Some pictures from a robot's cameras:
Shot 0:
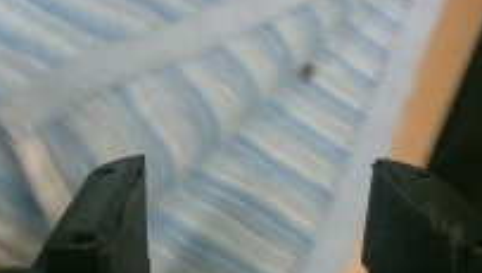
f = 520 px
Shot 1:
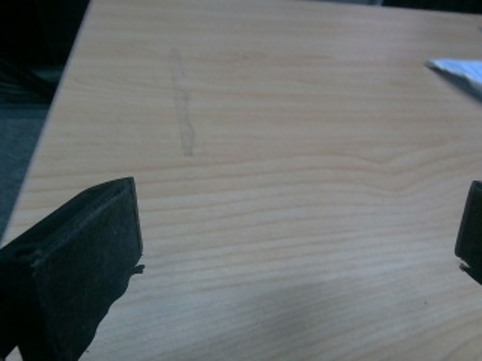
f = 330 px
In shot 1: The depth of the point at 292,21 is 38.6 centimeters.
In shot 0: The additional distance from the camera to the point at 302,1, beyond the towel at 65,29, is 4.4 centimeters.
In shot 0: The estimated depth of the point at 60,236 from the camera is 7.4 centimeters.
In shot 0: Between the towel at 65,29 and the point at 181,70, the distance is 4.0 centimeters.
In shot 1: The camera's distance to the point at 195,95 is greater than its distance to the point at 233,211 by 7.7 centimeters.
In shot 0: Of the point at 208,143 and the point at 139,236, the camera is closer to the point at 139,236.
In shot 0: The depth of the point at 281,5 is 20.7 centimeters.
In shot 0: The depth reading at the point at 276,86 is 18.9 centimeters.
